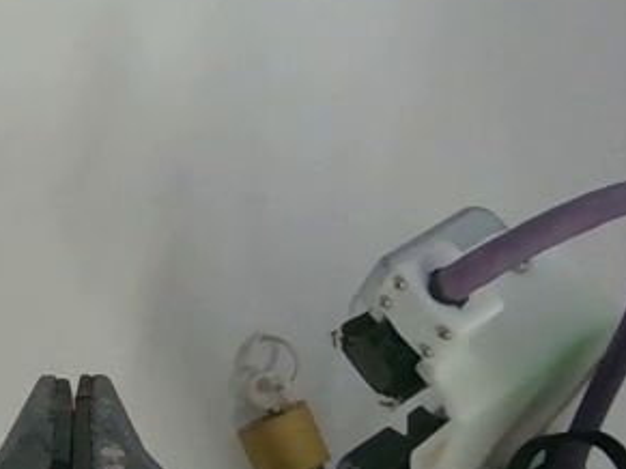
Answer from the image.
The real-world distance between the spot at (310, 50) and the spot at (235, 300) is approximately 11.9 centimeters.
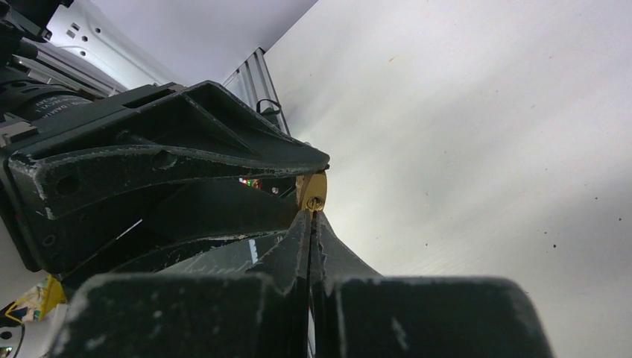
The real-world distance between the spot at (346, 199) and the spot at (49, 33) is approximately 41.0 centimeters.
